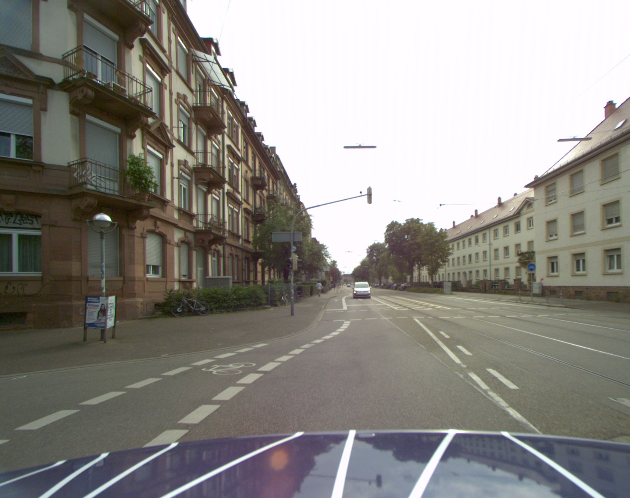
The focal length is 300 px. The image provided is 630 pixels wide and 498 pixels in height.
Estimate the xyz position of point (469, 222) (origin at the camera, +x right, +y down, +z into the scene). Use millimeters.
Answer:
(32458, -5593, 59341)

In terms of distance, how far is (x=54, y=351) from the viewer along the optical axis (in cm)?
817

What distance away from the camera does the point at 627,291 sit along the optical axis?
51.2ft

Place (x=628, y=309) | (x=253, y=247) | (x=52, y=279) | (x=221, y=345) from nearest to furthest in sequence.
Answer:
(x=221, y=345) → (x=52, y=279) → (x=628, y=309) → (x=253, y=247)

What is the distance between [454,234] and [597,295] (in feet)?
152

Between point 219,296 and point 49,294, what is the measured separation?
20.5 ft

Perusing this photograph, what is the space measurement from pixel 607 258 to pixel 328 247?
2092 centimetres

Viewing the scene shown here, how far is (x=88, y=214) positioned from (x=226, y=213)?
39.5 ft

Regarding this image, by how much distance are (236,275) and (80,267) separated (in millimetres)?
14037

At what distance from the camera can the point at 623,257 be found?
16.1 m

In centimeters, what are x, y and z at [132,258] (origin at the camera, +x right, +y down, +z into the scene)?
(-718, 49, 1295)

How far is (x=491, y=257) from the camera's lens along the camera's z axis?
43126 millimetres

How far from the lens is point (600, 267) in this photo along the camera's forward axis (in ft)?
57.9

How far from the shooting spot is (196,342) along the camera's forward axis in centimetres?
921

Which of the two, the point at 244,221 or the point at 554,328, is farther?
the point at 244,221

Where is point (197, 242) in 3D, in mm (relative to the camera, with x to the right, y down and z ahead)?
(-6704, -241, 18461)

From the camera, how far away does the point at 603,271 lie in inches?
684

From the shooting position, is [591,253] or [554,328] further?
[591,253]

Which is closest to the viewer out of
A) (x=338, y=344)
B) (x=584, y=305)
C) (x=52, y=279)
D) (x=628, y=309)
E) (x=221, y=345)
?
(x=338, y=344)

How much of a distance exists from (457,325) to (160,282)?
13.1m

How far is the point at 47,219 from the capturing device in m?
11.2

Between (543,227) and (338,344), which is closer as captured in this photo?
(338,344)

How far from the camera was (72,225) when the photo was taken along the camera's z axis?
11.4 meters
